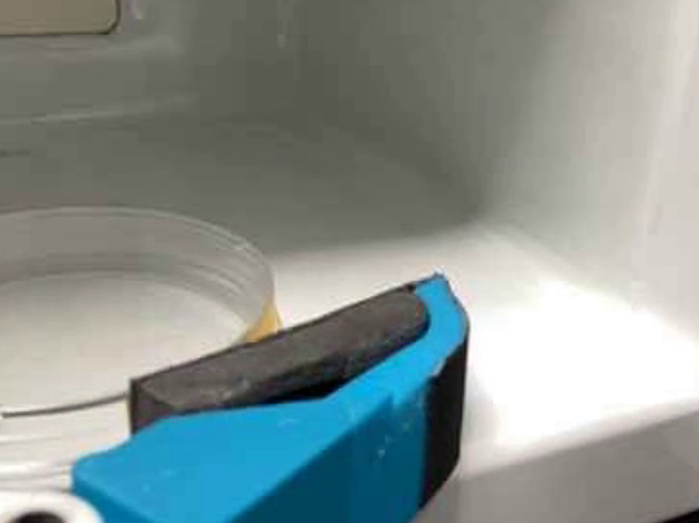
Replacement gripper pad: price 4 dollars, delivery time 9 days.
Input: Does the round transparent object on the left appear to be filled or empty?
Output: The round transparent object appears to be empty.
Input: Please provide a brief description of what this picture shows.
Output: The picture shows a blue gripper finger with a dark pad in front of a clear, round, shallow container inside a glossy white compartment.
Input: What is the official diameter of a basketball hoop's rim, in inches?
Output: 18 inches
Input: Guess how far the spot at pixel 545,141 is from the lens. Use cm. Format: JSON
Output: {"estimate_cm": 25.5}
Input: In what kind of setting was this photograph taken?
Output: Inside a glossy white compartment
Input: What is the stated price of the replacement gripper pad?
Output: The stated price of the replacement gripper pad is 4 dollars.
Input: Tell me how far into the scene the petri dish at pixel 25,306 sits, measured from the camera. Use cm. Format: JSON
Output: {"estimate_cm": 21.9}
